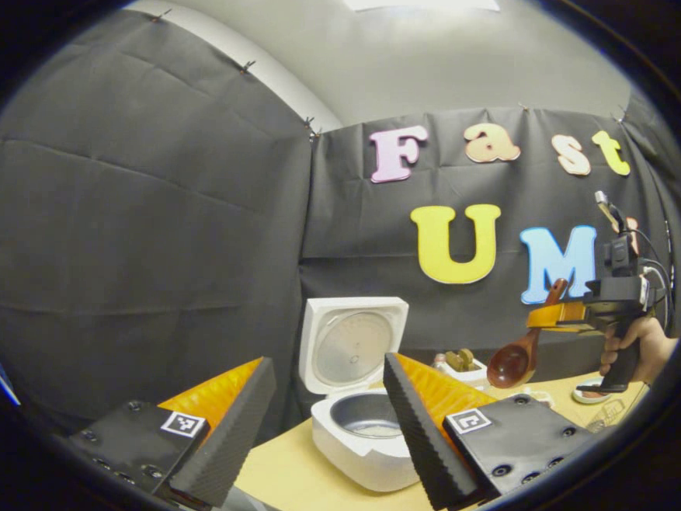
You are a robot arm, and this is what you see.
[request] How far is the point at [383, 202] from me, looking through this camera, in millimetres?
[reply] Looks like 1085 mm.
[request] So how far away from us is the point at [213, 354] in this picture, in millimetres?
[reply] Somewhere near 705 mm.
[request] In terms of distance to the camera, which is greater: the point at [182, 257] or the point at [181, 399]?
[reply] Looks like the point at [182, 257].
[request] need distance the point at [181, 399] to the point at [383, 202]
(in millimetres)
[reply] About 1097 mm apart.
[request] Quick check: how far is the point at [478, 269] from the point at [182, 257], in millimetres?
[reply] The distance is about 1010 mm.
